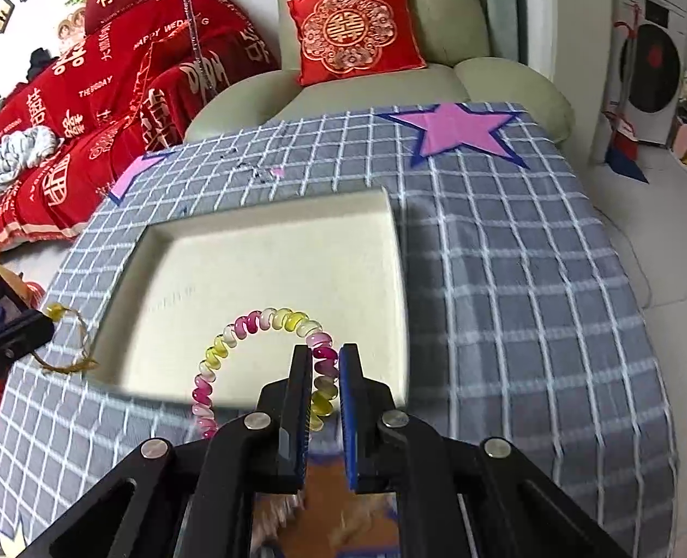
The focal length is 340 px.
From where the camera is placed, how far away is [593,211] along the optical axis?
0.980 ft

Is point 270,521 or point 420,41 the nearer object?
point 270,521

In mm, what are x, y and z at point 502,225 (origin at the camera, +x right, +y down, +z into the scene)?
(162, -53, 311)

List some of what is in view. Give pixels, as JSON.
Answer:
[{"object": "pink-and-yellow spiral bracelet", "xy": [244, 329]}]

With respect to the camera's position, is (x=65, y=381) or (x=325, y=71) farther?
(x=325, y=71)

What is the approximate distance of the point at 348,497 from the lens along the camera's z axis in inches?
7.47

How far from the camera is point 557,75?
82.2cm

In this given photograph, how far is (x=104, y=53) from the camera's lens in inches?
44.20

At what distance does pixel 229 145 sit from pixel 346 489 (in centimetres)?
52.6

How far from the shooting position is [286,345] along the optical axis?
26.7cm

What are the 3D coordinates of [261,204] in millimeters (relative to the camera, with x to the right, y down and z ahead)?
(-87, -79, 342)

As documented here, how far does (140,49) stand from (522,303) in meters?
1.818

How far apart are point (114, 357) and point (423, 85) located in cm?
89.6

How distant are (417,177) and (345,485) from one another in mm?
322

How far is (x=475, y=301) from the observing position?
0.263m

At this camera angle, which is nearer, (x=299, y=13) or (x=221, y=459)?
(x=221, y=459)

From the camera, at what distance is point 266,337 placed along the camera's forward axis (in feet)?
0.900

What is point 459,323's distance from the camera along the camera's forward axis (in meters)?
0.255
